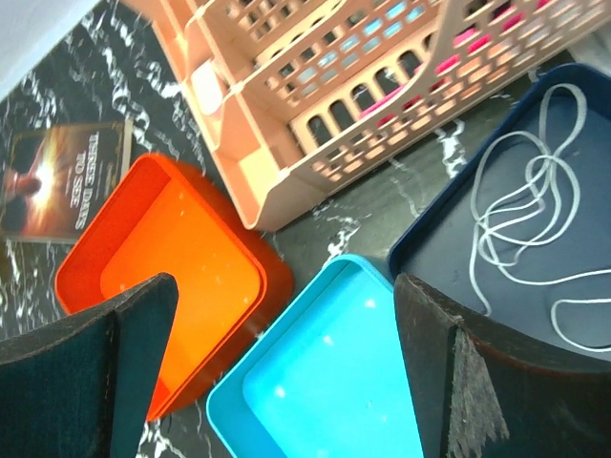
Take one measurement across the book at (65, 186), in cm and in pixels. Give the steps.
Actual size ≈ 14.4 cm
Opposite edges: (61, 241), (70, 124)
Size in pixels = √((70 − 61)² + (241 − 124)²) = 117 px
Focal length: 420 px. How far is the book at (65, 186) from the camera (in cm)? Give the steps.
Distance = focal length × actual size / size in pixels = 420 × 14.4 / 117 = 51.7 cm
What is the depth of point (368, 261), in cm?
30.3
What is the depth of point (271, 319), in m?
0.379
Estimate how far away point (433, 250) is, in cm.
32.8
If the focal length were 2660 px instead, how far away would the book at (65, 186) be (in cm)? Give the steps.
Distance = focal length × actual size / size in pixels = 2660 × 14.4 / 117 = 327.4 cm
